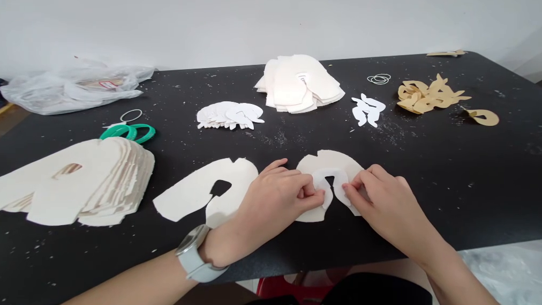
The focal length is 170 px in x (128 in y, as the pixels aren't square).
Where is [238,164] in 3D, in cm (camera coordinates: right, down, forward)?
(-5.2, 2.5, 30.4)

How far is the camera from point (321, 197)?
233 mm

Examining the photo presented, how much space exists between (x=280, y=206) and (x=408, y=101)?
1.291 ft

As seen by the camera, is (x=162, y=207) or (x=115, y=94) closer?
(x=162, y=207)

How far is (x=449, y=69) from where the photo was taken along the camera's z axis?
35.8 cm

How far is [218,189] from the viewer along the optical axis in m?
0.287

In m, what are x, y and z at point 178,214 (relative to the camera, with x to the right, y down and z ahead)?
(-0.126, 0.112, 0.279)

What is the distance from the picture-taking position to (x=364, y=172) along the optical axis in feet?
0.753

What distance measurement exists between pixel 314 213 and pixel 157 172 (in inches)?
10.71

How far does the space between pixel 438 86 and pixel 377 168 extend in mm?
359

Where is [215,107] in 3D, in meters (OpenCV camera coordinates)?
(-0.115, -0.129, 0.366)

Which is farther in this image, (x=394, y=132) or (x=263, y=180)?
(x=394, y=132)

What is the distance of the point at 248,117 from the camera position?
0.352 metres

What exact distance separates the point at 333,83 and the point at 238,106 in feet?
0.718

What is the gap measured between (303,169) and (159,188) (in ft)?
0.751

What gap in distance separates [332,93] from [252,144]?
0.745ft

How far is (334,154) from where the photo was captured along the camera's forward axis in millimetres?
282

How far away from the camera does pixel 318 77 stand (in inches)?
12.51

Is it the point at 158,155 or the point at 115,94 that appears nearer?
the point at 158,155

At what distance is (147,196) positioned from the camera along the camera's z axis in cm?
30.4

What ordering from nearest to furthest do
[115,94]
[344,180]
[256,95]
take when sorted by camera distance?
[344,180], [256,95], [115,94]

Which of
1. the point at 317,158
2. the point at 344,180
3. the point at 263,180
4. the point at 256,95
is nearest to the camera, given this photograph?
the point at 263,180

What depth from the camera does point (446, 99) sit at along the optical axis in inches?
11.81
